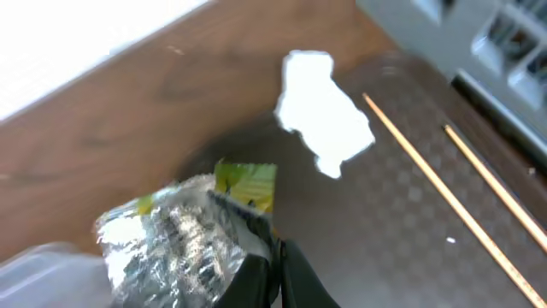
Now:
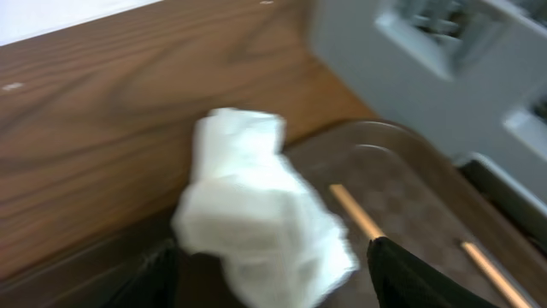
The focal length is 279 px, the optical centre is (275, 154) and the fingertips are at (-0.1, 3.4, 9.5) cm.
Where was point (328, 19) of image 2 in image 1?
out of view
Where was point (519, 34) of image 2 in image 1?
out of view
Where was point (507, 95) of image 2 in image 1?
[473, 27]
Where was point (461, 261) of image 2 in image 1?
[443, 139]
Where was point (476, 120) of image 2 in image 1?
[457, 45]
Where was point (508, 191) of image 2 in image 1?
[477, 93]
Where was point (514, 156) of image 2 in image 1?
[478, 68]
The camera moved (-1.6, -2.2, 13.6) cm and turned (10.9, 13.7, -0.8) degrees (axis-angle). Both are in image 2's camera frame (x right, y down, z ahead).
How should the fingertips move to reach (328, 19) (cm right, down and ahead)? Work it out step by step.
Same point in image 1: out of view, so can't triangulate
Depth by eye ≈ 22.3 cm
Right of the camera = (x - centre x) × depth / focal length = (328 - 275) × 22.3 / 279 = 4.2 cm
Down from the camera = (y - centre y) × depth / focal length = (19 - 154) × 22.3 / 279 = -10.8 cm
From the fingertips = (right, down, depth) - fingertips = (4.2, -10.8, 22.3) - (-0.1, 3.4, 9.5) = (4.3, -14.2, 12.8) cm
Between the fingers? no
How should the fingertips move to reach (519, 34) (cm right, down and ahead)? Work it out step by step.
Same point in image 1: out of view, so can't triangulate
Depth by eye ≈ 13.2 cm
Right of the camera ≈ 11.7 cm
Down from the camera ≈ -5.7 cm
From the fingertips = (right, down, depth) - fingertips = (11.7, -5.7, 13.2) - (-0.1, 3.4, 9.5) = (11.8, -9.1, 3.7) cm
Between the fingers? no
